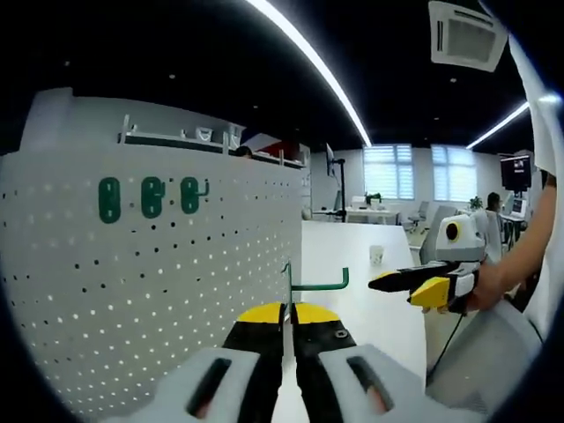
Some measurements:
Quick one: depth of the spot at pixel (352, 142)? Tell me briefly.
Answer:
5329 millimeters from the camera.
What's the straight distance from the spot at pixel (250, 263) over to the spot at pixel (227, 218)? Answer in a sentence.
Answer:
They're about 93 millimeters apart.
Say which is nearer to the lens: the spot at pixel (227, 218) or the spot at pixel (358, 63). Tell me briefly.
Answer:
Going with the spot at pixel (227, 218).
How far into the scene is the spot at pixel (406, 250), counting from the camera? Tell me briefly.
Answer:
Depth: 877 millimeters.
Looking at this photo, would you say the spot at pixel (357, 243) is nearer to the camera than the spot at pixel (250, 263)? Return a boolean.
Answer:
false
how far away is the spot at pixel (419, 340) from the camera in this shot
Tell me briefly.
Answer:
262 millimeters from the camera.
